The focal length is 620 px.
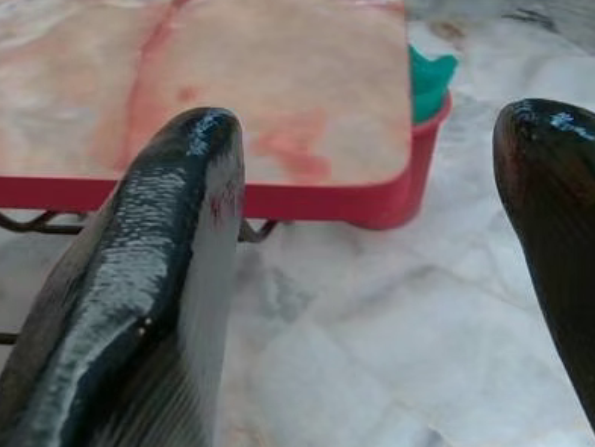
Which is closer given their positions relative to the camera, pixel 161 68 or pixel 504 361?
pixel 161 68

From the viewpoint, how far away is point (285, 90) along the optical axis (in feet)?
0.945

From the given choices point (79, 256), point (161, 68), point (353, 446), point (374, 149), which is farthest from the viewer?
point (353, 446)

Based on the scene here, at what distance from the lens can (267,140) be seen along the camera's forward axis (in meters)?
0.258

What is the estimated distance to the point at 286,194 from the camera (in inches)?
9.32

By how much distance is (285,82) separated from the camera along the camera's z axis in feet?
0.961

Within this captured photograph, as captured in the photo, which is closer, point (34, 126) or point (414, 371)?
point (34, 126)

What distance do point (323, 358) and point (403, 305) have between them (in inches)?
6.76

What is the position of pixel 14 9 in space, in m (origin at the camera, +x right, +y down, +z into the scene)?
(-0.181, -0.136, 0.384)

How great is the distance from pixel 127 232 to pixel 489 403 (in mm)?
959

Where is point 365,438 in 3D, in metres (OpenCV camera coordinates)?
(0.098, 0.306, 0.909)

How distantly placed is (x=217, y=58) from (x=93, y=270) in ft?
0.901

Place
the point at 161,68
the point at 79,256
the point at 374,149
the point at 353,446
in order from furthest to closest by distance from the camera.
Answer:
the point at 353,446, the point at 161,68, the point at 374,149, the point at 79,256

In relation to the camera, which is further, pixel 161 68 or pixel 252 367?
pixel 252 367

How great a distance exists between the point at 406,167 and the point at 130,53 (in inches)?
6.84

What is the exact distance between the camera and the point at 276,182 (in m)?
0.236

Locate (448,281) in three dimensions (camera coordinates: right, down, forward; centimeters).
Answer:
(26.9, 10.0, 110.2)

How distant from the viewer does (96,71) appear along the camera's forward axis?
31.4 cm

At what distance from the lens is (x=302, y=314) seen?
42.11 inches

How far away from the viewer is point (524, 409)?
0.923 meters

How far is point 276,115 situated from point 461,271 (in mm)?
910

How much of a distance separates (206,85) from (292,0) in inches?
4.16

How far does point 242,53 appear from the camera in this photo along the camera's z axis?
0.319 m
